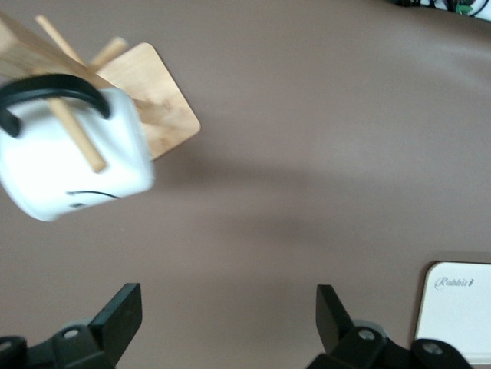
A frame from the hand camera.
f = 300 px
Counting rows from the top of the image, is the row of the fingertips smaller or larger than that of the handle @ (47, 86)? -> larger
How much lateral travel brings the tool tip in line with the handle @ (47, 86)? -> left by 0.105 metres
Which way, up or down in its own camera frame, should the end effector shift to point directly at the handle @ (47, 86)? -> up
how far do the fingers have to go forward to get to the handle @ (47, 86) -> 0.015 metres
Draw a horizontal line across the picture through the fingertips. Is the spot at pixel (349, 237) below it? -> no
